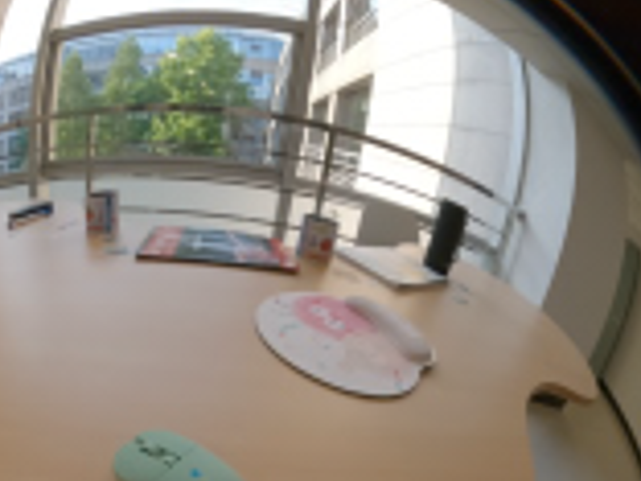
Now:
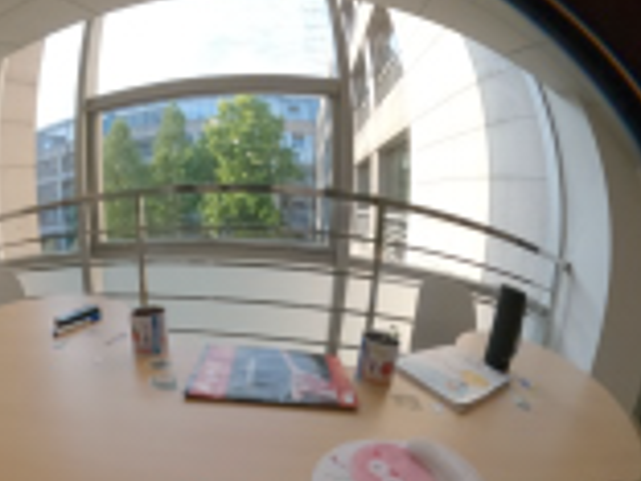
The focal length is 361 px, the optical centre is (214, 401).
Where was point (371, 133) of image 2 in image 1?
[334, 75]
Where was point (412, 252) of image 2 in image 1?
[361, 179]
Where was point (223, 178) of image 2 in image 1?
[174, 101]
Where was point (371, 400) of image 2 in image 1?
[312, 271]
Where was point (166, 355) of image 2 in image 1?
[116, 233]
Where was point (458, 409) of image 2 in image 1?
[395, 287]
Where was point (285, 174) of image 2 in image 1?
[239, 99]
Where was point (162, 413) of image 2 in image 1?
[115, 268]
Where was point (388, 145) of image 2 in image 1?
[349, 88]
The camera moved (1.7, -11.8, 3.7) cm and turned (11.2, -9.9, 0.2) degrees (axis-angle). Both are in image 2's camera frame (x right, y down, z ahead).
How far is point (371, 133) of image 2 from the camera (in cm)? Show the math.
Match in image 1: (334, 75)
Lens distortion: too large to triangulate
Depth by eye ≈ 140.8 cm
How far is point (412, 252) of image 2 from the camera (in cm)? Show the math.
Match in image 1: (361, 179)
Lens distortion: too large to triangulate
Depth by eye ≈ 166.0 cm
